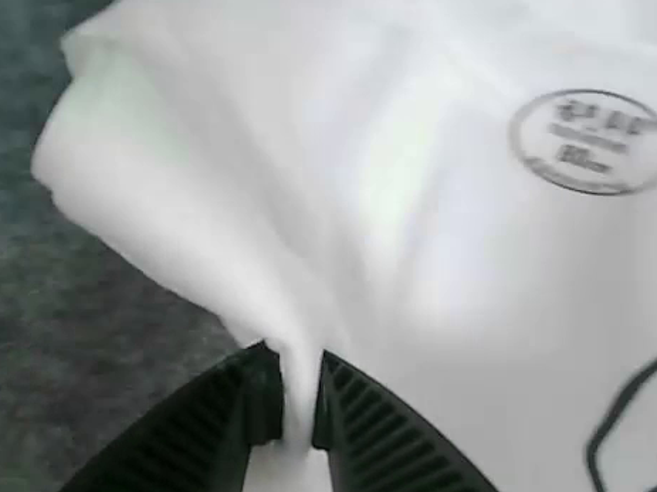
Looking through the camera, the spot at pixel (613, 321) is about 150 millimeters away.
In camera coordinates, the white shirt located at (467, 243) has a depth of 145 millimeters.
The straight-line distance between the spot at pixel (620, 13) and the white shirt located at (467, 243) is 60 millimeters.
The spot at pixel (613, 321) lies at a distance from the spot at pixel (51, 343) of about 136 millimeters.
Measured from the camera, the spot at pixel (44, 472) is 168 millimeters away.
Between the spot at pixel (51, 343) and the spot at pixel (529, 13), the one closer to the camera is the spot at pixel (529, 13).
The z-distance from the camera to the spot at pixel (64, 416) is 164 millimeters.
